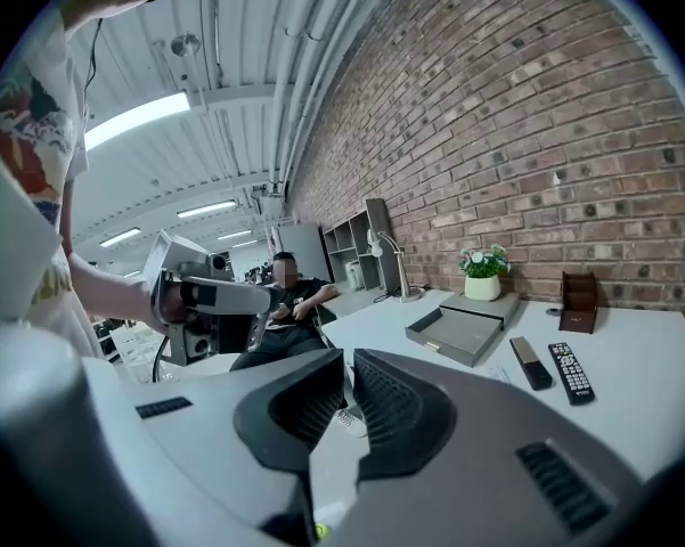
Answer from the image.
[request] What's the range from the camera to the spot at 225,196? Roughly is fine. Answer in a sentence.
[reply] Looking through the camera, the spot at 225,196 is about 326 cm away.
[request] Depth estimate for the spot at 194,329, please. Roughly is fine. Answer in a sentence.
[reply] The distance from the camera to the spot at 194,329 is 16 cm.
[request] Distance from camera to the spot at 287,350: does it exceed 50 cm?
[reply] yes
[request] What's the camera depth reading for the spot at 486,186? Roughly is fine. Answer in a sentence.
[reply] Seen from the camera, the spot at 486,186 lies at a depth of 48 cm.
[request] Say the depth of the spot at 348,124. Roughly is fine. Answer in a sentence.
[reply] The distance from the camera to the spot at 348,124 is 106 cm.
